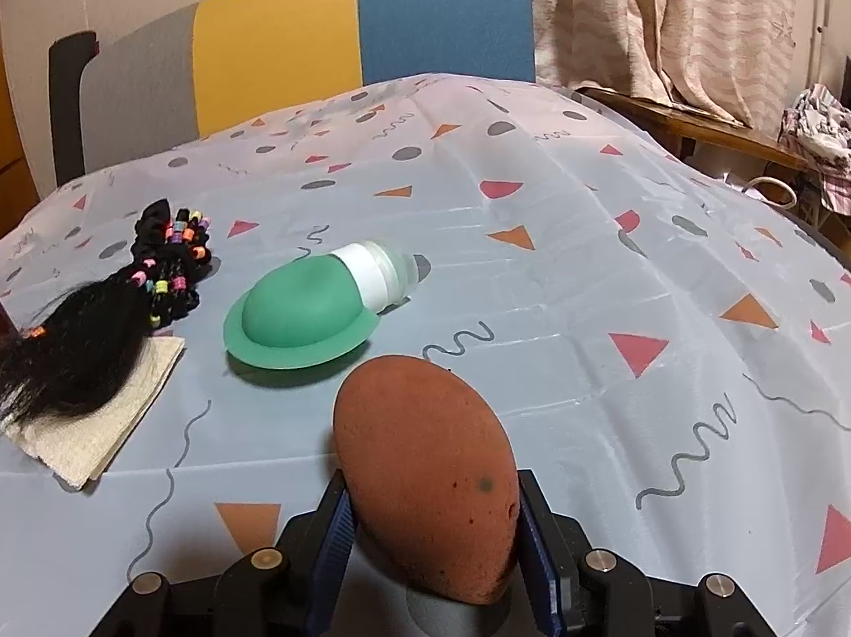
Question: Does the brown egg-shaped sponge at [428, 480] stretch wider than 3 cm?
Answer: yes

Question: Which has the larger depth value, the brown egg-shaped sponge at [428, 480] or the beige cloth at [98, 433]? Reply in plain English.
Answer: For the brown egg-shaped sponge at [428, 480] versus the beige cloth at [98, 433], the deeper object is the beige cloth.

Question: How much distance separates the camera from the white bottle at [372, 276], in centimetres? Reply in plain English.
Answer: The scene depth at the white bottle at [372, 276] is 17.8 cm.

